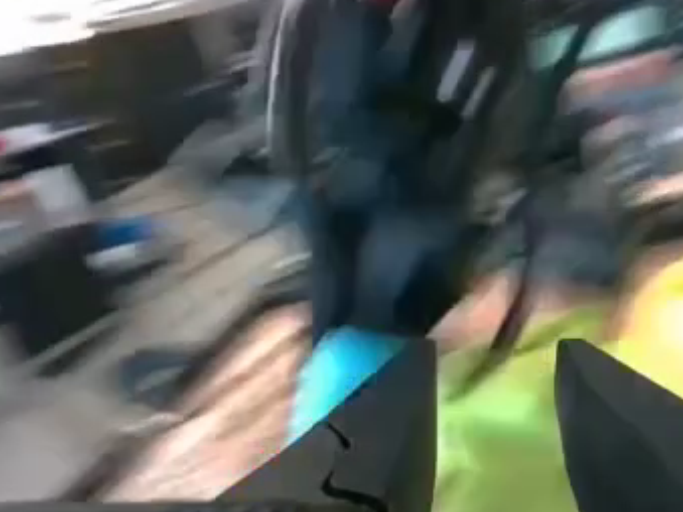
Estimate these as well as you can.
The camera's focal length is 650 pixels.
Give me the range from the camera to point column 456, row 210.
0.222 m
Along the viewing direction, how far away is point column 127, row 138?
4.277 m
How far is point column 29, row 105 from where the picture was taken?
4.193 m
quick q: point column 466, row 53 under 0.3 m from the cam?
Yes
From the camera, how far is point column 547, row 341?
0.481 m
